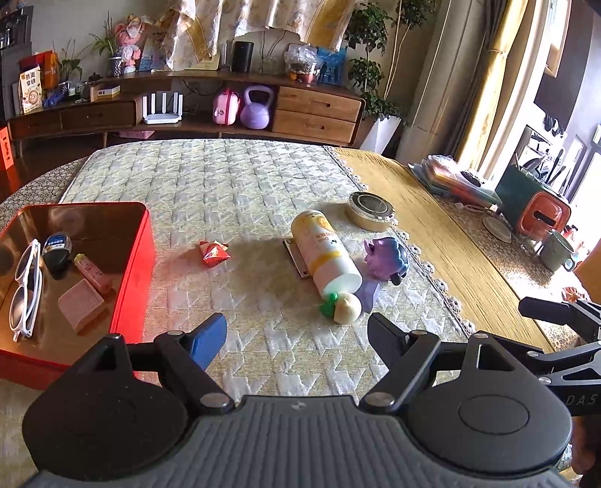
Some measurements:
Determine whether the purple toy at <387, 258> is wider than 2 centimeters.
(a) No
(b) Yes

b

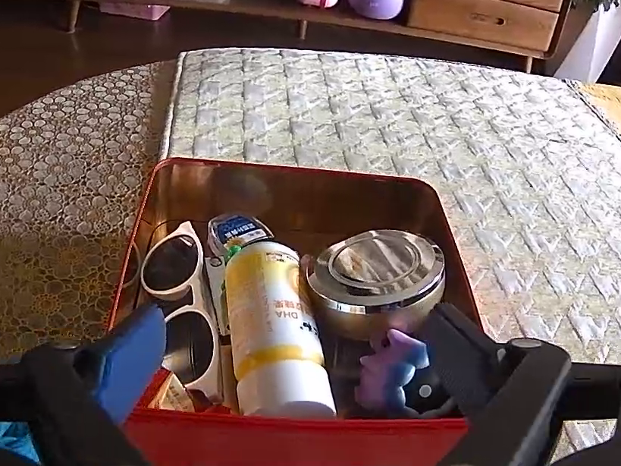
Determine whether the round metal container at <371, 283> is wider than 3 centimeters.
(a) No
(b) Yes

b

